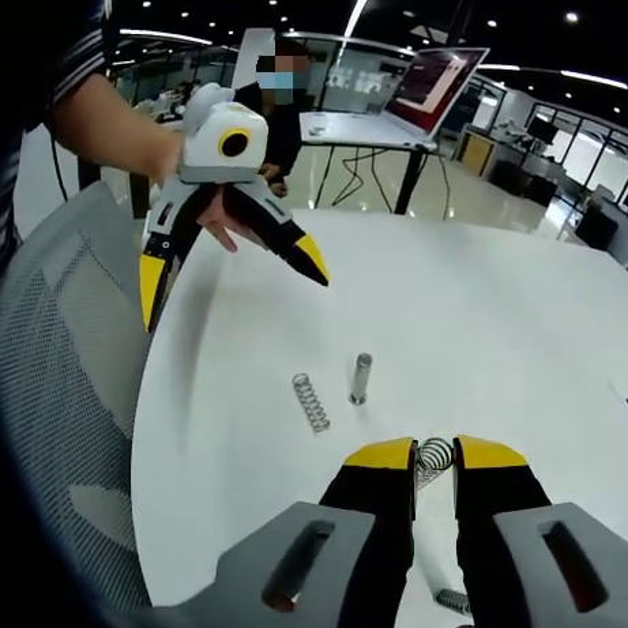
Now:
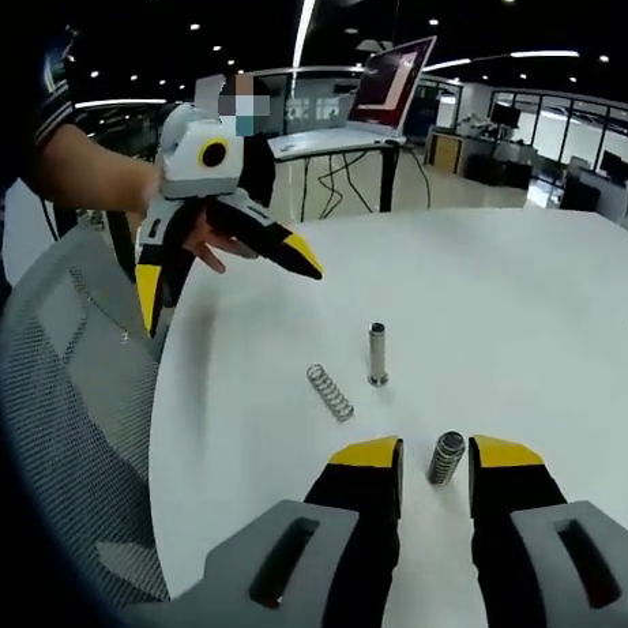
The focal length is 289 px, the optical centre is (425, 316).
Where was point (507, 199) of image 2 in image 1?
[525, 212]
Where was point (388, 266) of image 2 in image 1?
[391, 277]
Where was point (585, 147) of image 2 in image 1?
[613, 178]
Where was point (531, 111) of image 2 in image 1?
[569, 130]
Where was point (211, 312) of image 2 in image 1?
[210, 289]
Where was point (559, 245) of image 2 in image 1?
[562, 284]
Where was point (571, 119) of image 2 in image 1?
[606, 147]
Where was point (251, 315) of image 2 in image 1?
[249, 304]
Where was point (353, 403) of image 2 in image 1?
[330, 417]
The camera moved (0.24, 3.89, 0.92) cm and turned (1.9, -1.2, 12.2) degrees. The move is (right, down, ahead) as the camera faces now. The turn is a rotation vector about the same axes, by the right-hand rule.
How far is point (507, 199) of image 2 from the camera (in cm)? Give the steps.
In image 1: (525, 212)
Lens distortion: too large to triangulate
Depth by eye ≈ 390.2 cm
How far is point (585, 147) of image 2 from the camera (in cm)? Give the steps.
In image 1: (613, 178)
Lens distortion: too large to triangulate
Depth by eye ≈ 403.9 cm
